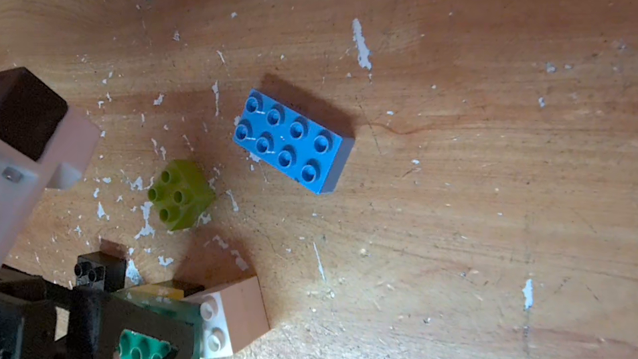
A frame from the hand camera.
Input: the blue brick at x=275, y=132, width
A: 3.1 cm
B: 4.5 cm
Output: A
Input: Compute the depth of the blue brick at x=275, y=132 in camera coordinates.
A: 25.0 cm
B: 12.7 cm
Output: A
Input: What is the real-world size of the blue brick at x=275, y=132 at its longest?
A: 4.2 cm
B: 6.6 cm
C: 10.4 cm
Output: B
